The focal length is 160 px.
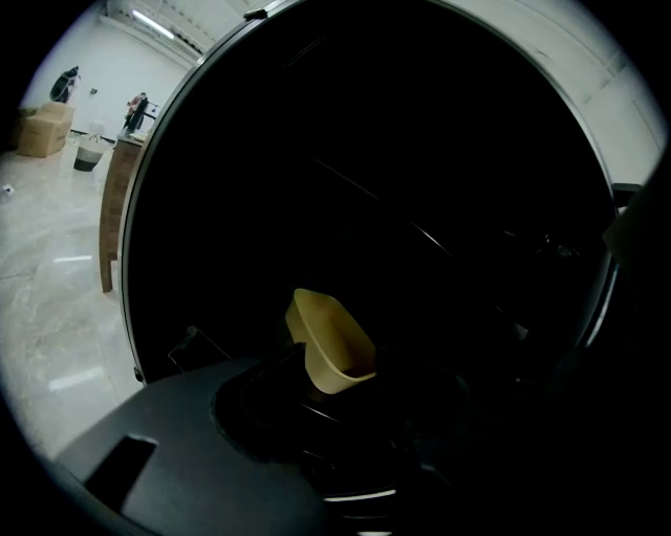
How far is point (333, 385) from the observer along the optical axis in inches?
6.05

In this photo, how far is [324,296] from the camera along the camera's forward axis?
0.29 m

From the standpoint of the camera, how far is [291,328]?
0.690 ft

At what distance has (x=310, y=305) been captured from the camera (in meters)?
0.26

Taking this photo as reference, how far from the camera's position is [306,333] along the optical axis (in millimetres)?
184

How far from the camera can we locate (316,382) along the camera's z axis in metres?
0.16

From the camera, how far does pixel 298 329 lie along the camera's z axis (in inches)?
7.85

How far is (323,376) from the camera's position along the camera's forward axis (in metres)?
0.15
